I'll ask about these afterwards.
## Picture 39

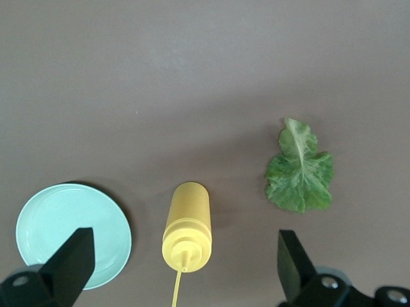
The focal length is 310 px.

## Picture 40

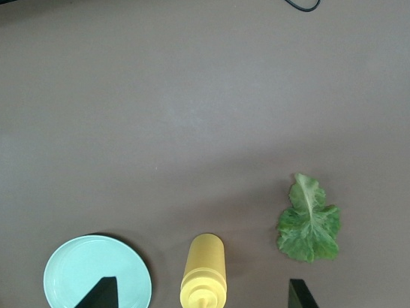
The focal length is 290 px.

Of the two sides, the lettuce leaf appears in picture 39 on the right.
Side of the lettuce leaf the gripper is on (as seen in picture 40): left
